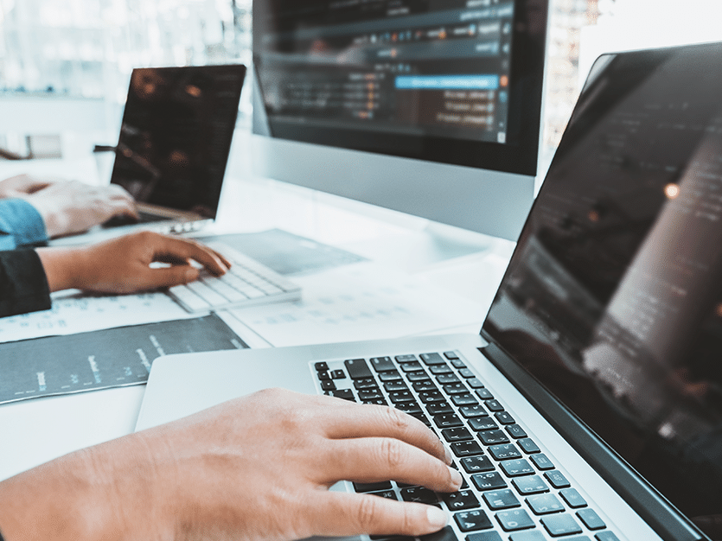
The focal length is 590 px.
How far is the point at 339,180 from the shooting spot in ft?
3.20

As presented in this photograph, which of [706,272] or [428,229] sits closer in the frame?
[706,272]

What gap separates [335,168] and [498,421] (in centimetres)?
67

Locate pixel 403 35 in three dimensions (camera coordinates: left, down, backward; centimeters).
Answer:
(-6, -32, -81)

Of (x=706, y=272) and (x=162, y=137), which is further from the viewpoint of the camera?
(x=162, y=137)

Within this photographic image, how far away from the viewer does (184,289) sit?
2.34 ft

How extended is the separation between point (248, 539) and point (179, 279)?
1.55ft

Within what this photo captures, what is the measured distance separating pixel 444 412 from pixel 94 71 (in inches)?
109

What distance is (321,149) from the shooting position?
1.01 m

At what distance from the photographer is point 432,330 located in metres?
0.59

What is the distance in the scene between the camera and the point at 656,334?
0.33m

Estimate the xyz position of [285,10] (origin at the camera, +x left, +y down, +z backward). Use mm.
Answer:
(131, -461, -1065)

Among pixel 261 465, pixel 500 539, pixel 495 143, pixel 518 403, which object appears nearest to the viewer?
pixel 500 539

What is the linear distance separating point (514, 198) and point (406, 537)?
47cm

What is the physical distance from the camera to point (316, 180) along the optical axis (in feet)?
3.38

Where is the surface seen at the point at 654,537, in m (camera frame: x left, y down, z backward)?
(-0.14, 0.13, -0.27)

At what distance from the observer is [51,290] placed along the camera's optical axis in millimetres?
693

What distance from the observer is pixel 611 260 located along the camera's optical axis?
398mm

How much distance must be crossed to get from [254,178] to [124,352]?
3.88 feet

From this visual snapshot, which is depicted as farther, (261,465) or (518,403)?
(518,403)

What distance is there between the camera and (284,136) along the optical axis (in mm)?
1113

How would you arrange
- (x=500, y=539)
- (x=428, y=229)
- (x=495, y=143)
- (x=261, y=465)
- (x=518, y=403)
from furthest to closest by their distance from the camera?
(x=428, y=229) > (x=495, y=143) > (x=518, y=403) > (x=261, y=465) > (x=500, y=539)

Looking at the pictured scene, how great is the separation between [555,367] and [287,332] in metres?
0.27
